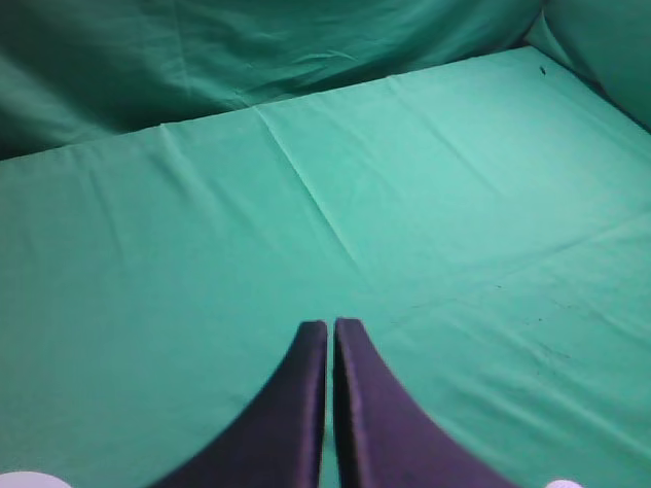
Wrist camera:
The estimated depth of pixel (570,187) from the camera is 69.2 centimetres.
The estimated depth of pixel (406,377) from the camera is 49.2 centimetres.
The z-distance from the camera to pixel (95,37) is 56.7 centimetres.
The actual distance between pixel (260,246) and pixel (570,187) is close to 43.2 centimetres.
